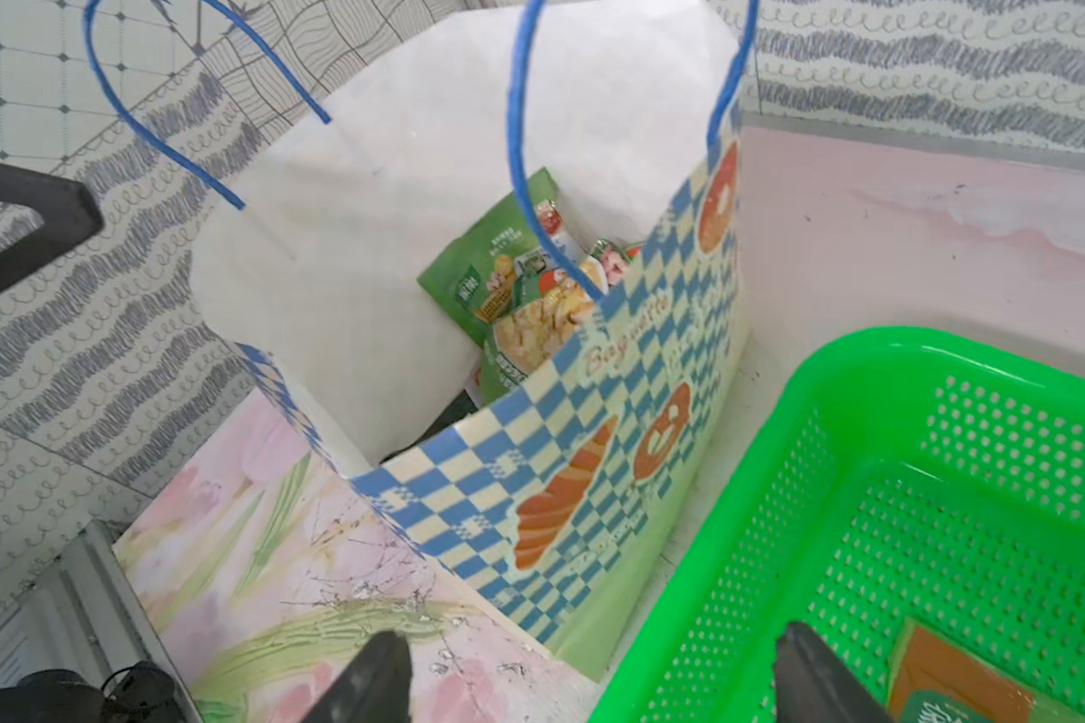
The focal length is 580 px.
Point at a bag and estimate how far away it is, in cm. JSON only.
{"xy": [537, 497], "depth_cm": 21.8}
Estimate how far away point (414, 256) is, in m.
0.423
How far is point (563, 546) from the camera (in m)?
0.256
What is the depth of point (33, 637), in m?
0.547
